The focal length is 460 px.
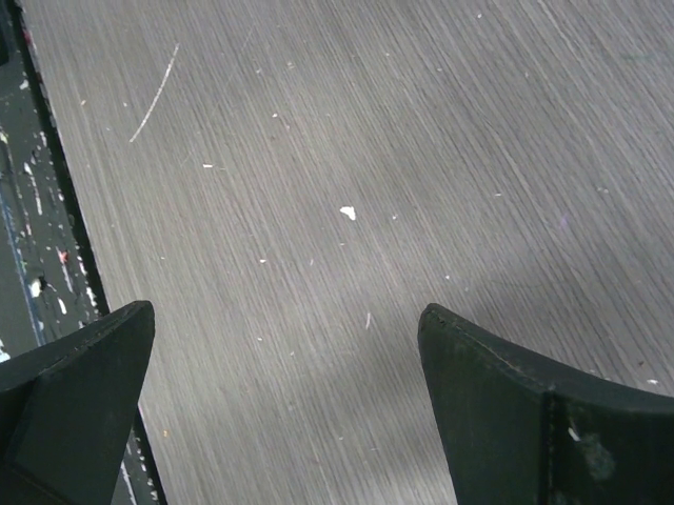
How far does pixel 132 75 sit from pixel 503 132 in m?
0.266

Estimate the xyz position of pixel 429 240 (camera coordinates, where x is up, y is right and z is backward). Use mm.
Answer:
(7, 51, -260)

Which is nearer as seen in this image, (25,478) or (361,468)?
(25,478)

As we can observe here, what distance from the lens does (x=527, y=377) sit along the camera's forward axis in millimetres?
89

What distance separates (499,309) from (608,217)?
0.225ft

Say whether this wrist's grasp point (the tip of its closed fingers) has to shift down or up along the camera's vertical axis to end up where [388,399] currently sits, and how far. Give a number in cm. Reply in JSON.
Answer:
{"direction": "down", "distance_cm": 6.3}

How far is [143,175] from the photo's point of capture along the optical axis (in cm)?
32.1

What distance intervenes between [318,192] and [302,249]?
3.7 centimetres

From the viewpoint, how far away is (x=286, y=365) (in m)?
0.277

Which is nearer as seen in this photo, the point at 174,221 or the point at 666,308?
the point at 666,308

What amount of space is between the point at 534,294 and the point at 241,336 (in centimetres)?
17.1

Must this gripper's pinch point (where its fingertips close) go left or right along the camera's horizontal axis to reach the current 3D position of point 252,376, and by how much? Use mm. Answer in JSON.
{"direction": "left", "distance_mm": 36}

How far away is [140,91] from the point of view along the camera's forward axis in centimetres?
32.9

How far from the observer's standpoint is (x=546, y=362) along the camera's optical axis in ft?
0.324

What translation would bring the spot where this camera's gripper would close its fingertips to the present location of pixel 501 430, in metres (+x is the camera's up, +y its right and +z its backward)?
(-0.016, 0.051, 0.053)

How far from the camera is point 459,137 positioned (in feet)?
0.856

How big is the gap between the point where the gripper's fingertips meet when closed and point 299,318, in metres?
0.132

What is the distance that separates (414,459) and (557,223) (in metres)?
0.146

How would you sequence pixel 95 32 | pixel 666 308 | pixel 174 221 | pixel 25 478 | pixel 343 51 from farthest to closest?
pixel 95 32, pixel 174 221, pixel 343 51, pixel 666 308, pixel 25 478

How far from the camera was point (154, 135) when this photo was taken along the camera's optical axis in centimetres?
32.1

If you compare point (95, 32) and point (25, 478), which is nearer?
point (25, 478)

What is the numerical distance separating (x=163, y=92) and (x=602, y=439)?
336 mm

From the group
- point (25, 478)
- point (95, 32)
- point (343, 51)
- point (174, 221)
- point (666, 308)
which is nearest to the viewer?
point (25, 478)

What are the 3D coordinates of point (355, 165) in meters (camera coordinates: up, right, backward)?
(0.052, 0.010, -0.276)

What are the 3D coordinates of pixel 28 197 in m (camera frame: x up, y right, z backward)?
(0.046, -0.256, -0.353)

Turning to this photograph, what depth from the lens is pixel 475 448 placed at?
108 millimetres

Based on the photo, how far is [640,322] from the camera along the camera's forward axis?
0.230m
